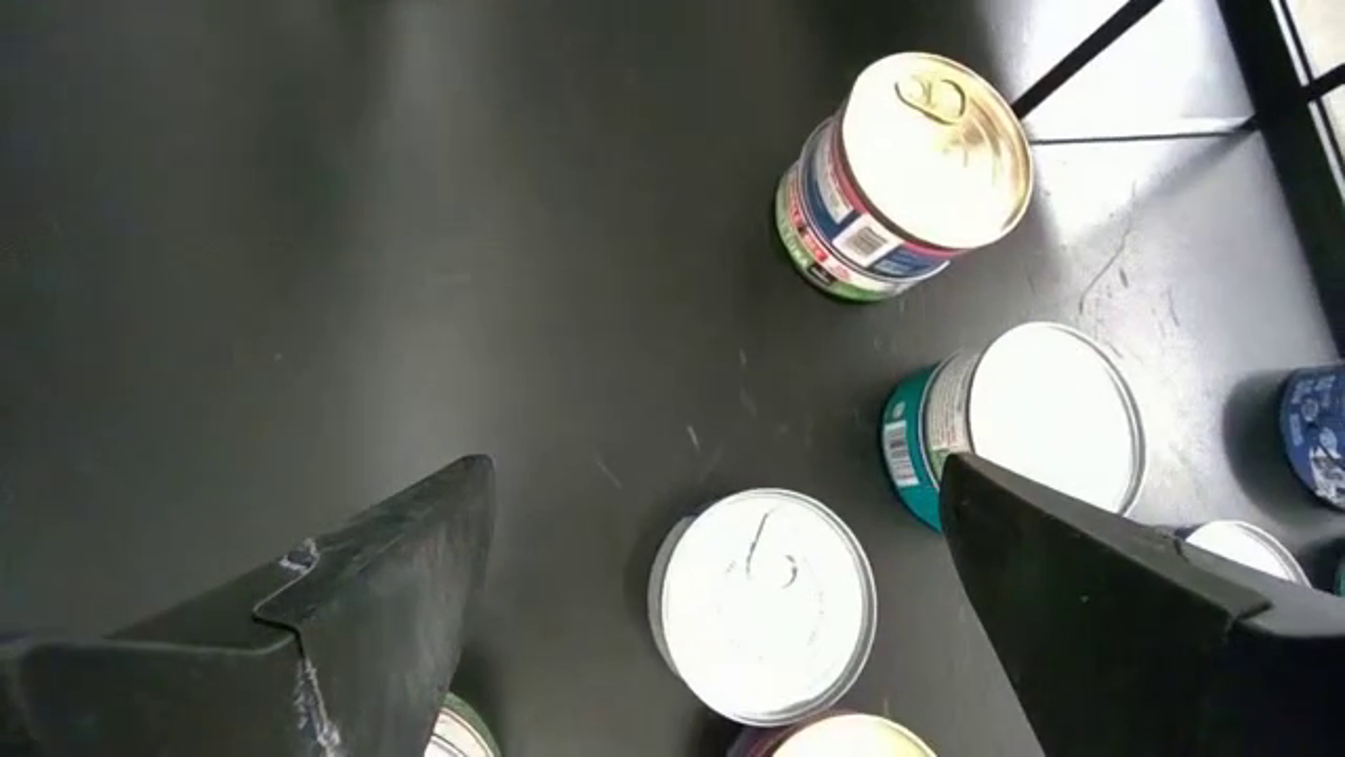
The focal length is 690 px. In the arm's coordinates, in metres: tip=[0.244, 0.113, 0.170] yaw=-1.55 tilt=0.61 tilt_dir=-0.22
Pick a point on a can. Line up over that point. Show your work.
Can: at (763, 598)
Spot straight below the gripper: (623, 518)
Offset right in the picture ≈ 0.051 m
Offset up in the picture ≈ -0.030 m
Picture right, in the arm's axes = (cos(yaw), sin(yaw)) = (cos(-1.55), sin(-1.55)) = (0.021, -1.000)
Picture up, in the arm's axes = (-sin(yaw), cos(yaw)) = (1.000, 0.021)
Move = offset right × picture right + offset up × picture up = 0.051 × (0.021, -1.000) + (-0.030) × (1.000, 0.021) = (-0.029, -0.052) m
New position = tip + move = (0.244, 0.113) + (-0.029, -0.052) = (0.215, 0.061) m
Distance to move = √((-0.029)² + (-0.052)²) = 0.060 m
Lined up already (within 0.02 m)? 0.060 ≥ 0.02, so no
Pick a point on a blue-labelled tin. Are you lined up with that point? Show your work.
Blue-labelled tin: at (1314, 387)
Spot straight below the gripper: (623, 518)
Offset right in the picture ≈ 0.374 m
Offset up in the picture ≈ 0.070 m
Picture right, in the arm's axes = (cos(yaw), sin(yaw)) = (cos(-1.55), sin(-1.55)) = (0.021, -1.000)
Picture up, in the arm's axes = (-sin(yaw), cos(yaw)) = (1.000, 0.021)
Move = offset right × picture right + offset up × picture up = 0.374 × (0.021, -1.000) + 0.070 × (1.000, 0.021) = (0.078, -0.373) m
New position = tip + move = (0.244, 0.113) + (0.078, -0.373) = (0.322, -0.260) m
Distance to move = √(0.078² + (-0.373)²) = 0.381 m
Lined up (within 0.02 m)? 0.381 ≥ 0.02, so no
